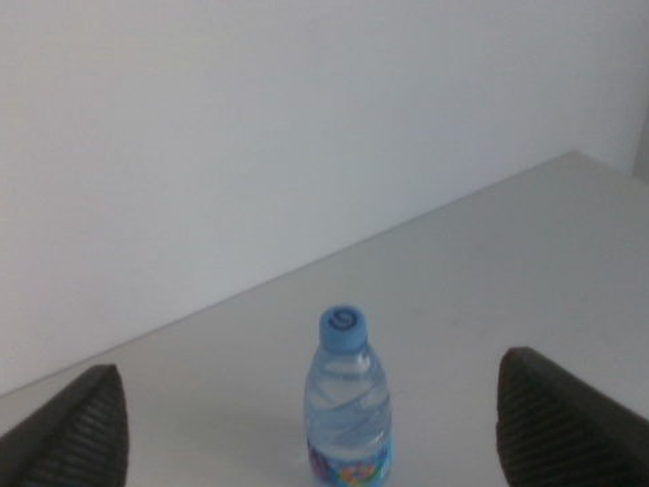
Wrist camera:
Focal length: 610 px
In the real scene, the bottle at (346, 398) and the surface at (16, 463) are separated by 352 mm, point to point.
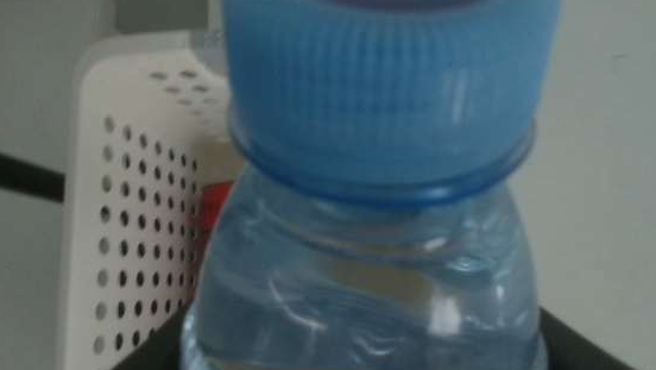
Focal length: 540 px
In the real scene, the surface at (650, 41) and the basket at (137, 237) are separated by 361 mm, point to point.
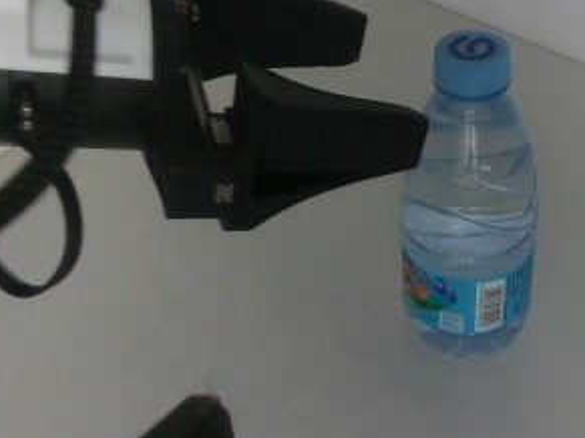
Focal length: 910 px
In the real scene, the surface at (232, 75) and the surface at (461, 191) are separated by 105 mm, point to point.
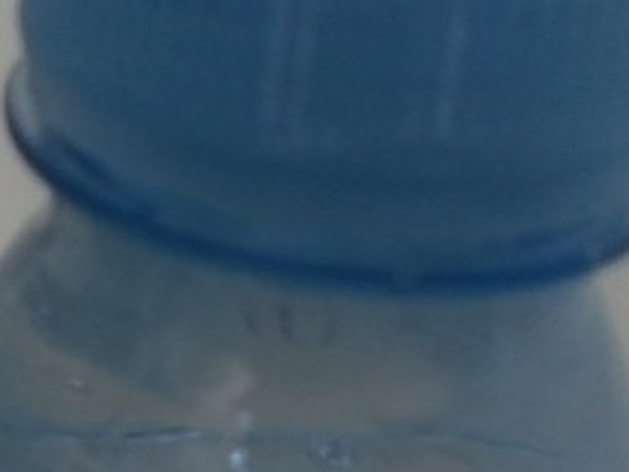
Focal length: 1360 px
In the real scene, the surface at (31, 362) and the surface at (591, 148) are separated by 130 mm, point to point.
